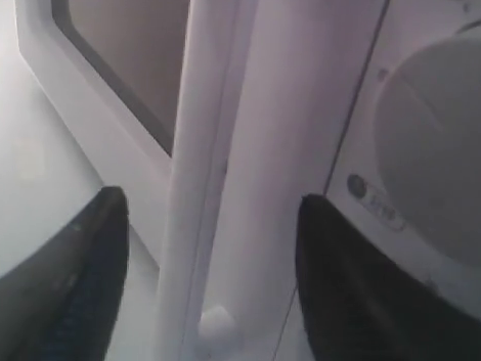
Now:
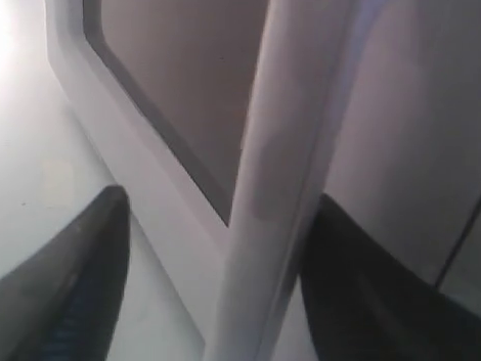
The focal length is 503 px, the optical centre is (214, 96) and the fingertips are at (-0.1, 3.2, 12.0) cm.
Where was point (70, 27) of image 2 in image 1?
[39, 13]
